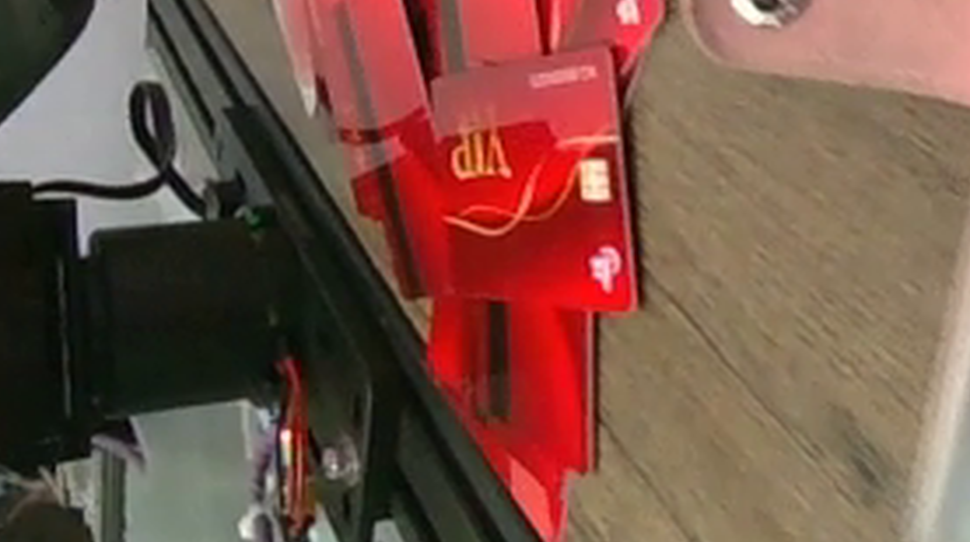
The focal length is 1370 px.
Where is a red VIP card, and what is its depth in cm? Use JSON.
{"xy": [527, 166], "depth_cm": 30.5}
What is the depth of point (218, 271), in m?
0.443
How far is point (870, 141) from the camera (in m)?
0.209
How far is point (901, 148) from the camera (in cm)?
20.3
